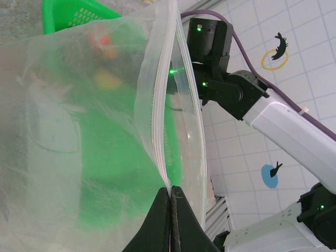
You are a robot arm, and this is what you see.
Question: Going by depth from the camera, is the point at <198, 46> the nearer one relative to the point at <262, 239>? Return a boolean.
Answer: true

Question: What's the distance from my viewpoint to the point at <273, 129> in cm? Round it.
Answer: 31

Question: the depth at the point at <295, 14> in cm? Round it.
Answer: 63

Question: Please tell me the depth of the point at <272, 72> as seen from the camera. Answer in cm. Round it.
Answer: 68

Question: how far away is the point at <273, 66> from the camera in this shot
Answer in cm. Round it.
Answer: 67

